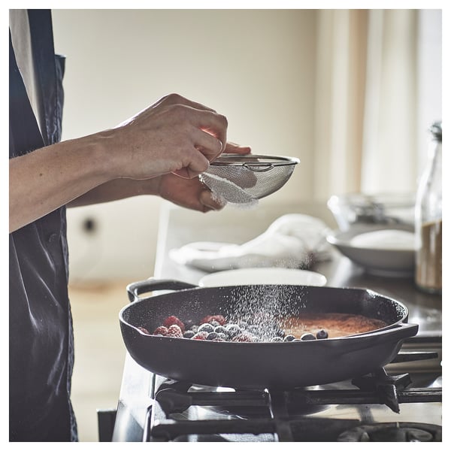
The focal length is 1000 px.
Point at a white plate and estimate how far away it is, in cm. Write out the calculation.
Position in the image: (262, 276)
Edges: (199, 281), (324, 276)
Size in pixels = sqrt((324 - 199)**2 + (281 - 276)**2) = 125 px
Physical size ~ 17.4 cm
Distance from the camera = focal length * physical size / size in pixels = 1000 * 17.4 / 125 = 139.2 cm
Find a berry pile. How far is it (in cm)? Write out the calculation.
Position in the image: (226, 331)
Edges: (139, 327), (327, 336)
Size in pixels = sqrt((327 - 139)**2 + (336 - 327)**2) = 188 px
Physical size ~ 19.9 cm
Distance from the camera = focal length * physical size / size in pixels = 1000 * 19.9 / 188 = 105.9 cm
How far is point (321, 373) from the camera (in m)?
0.97
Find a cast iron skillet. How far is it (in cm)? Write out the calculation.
Position in the image: (259, 355)
Edges: (122, 331), (413, 335)
Size in pixels = sqrt((413 - 122)**2 + (335 - 331)**2) = 291 px
Physical size ~ 28.4 cm
Distance from the camera = focal length * physical size / size in pixels = 1000 * 28.4 / 291 = 97.6 cm
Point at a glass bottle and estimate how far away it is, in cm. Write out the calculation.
Position in the image: (430, 219)
Edges: (427, 291), (434, 122)
Size in pixels = sqrt((434 - 427)**2 + (291 - 122)**2) = 169 px
Physical size ~ 22.8 cm
Distance from the camera = focal length * physical size / size in pixels = 1000 * 22.8 / 169 = 134.9 cm
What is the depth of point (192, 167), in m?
1.02
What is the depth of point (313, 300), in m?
1.17
